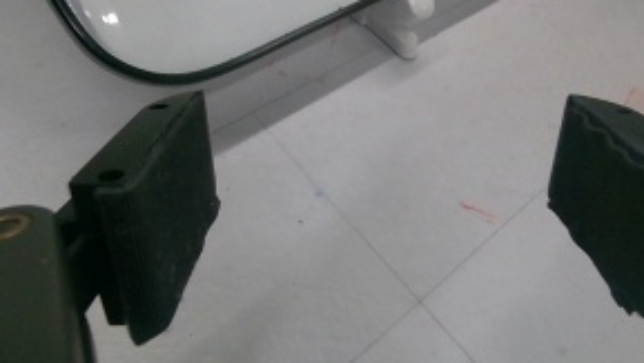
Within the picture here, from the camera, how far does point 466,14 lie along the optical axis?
229 mm

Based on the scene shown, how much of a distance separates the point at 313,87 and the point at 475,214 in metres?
0.081

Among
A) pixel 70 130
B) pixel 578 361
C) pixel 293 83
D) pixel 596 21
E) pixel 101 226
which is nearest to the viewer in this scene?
pixel 101 226

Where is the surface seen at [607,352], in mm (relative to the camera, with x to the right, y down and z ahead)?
(92, 55, 150)

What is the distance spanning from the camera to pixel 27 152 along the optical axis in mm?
168

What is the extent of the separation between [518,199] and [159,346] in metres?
0.130

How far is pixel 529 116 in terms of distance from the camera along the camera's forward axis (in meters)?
0.199

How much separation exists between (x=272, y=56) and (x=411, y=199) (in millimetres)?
84

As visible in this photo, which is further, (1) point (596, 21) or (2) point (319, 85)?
(1) point (596, 21)

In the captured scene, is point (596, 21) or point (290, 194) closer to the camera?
point (290, 194)

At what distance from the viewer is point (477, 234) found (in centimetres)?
16.7

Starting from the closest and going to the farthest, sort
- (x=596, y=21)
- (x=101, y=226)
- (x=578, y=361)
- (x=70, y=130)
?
(x=101, y=226) < (x=578, y=361) < (x=70, y=130) < (x=596, y=21)

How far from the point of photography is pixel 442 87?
20.2 centimetres

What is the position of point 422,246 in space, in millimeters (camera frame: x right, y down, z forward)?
(34, 22, 163)

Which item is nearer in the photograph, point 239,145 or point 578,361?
point 578,361

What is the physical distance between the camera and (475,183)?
0.178 meters

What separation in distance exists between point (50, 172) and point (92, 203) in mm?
103

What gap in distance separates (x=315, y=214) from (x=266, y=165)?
0.026 m

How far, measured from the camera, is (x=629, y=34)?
23.6 centimetres

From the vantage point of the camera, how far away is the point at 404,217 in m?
0.168

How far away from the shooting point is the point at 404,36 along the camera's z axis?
20.2 cm

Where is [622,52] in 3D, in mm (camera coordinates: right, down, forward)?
(149, -64, 227)

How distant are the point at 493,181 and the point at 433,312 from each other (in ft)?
0.192
